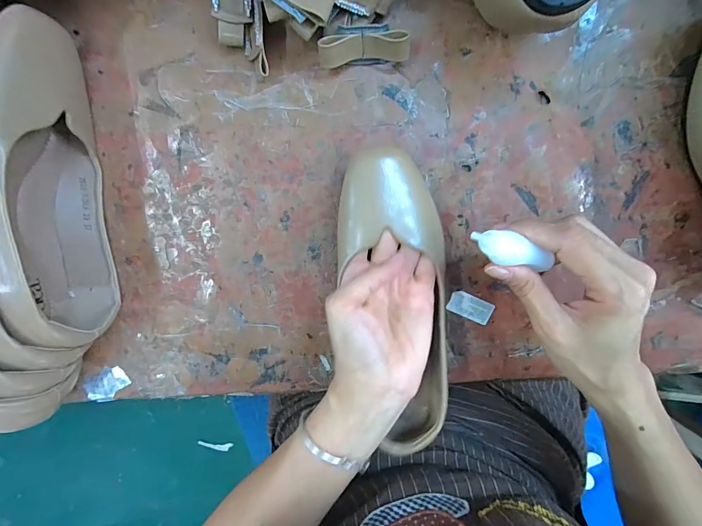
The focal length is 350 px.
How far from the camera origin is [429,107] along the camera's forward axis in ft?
0.934

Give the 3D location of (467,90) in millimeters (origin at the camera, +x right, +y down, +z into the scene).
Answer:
(93, -137, 283)

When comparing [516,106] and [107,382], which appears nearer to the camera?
[516,106]

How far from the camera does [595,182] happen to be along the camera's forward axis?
0.295 m

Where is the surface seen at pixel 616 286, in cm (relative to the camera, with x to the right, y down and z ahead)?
(14.4, 1.3, 19.2)

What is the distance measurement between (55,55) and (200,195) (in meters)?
0.126

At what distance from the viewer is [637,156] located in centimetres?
29.1

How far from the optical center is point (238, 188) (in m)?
0.295

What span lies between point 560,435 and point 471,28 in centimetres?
39.6

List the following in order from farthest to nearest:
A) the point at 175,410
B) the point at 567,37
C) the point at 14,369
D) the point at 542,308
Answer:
the point at 175,410
the point at 567,37
the point at 14,369
the point at 542,308

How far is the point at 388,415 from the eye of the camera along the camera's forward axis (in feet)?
0.770

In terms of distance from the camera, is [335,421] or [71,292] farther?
[71,292]

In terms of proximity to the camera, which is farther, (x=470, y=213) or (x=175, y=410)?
(x=175, y=410)

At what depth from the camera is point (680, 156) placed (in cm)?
28.8

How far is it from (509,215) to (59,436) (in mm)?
1449

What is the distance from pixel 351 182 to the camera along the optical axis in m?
0.270

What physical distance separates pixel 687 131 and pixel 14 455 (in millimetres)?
1709

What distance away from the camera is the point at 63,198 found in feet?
0.918

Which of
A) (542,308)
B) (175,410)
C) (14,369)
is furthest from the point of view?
(175,410)

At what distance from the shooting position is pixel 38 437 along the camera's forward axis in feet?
3.633

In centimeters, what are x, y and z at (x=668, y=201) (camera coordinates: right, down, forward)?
(26.8, -5.2, 29.9)

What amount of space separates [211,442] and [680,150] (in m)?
1.272

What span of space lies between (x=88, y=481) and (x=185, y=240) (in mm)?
1341
